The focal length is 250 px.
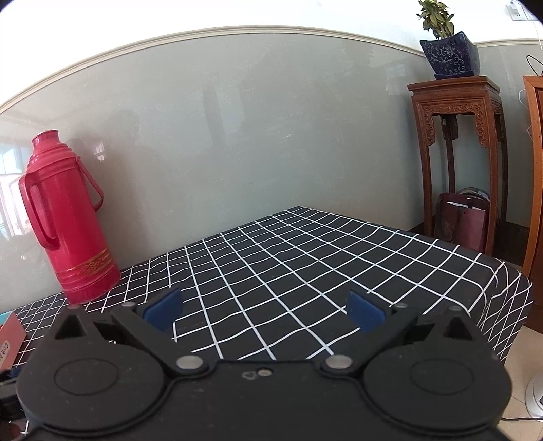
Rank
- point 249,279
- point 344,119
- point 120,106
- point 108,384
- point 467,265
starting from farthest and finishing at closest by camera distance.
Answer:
point 344,119 → point 120,106 → point 249,279 → point 467,265 → point 108,384

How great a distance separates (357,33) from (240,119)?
24.35 inches

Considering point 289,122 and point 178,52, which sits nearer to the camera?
point 178,52

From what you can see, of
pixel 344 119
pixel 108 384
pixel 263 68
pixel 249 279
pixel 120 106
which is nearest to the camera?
pixel 108 384

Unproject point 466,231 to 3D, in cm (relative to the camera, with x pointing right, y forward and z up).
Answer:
(68.1, 65.4, -0.2)

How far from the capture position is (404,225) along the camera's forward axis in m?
0.92

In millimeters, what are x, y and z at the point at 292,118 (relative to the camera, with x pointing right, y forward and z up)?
(74, 652, 312)

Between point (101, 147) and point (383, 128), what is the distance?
0.89 metres

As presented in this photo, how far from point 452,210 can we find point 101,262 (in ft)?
3.35

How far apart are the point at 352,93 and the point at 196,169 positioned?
1.835ft

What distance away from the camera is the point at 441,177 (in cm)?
91.8

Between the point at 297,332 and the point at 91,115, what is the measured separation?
627mm

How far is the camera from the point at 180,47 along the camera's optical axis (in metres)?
0.50

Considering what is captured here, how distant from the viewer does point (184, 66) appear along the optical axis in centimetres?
51.4

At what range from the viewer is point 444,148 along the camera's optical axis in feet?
2.89

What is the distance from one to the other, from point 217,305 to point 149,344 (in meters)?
0.28

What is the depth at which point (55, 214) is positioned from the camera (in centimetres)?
35.0

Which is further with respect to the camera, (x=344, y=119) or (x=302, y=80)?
(x=344, y=119)

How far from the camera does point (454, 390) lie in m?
0.04

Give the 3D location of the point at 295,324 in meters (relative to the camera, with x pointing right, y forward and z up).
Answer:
(0.032, 0.258, -0.101)

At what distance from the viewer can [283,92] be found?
2.060ft

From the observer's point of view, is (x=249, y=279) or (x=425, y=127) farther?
(x=425, y=127)

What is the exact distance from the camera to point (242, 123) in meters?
0.61
